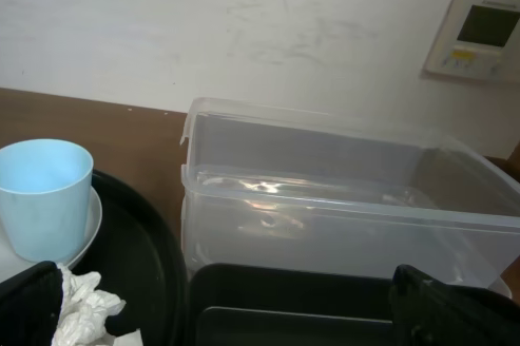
**Question:** How far ahead along the tool axis is the blue cup @ (40, 170) from the TCP in cm? A rough figure will do.
**Answer:** 19 centimeters

**Question:** Q: lateral offset of the blue cup @ (40, 170) from the end effector's fingertips. Answer in cm. A rough figure will do.
**Answer:** Left by 16 centimeters

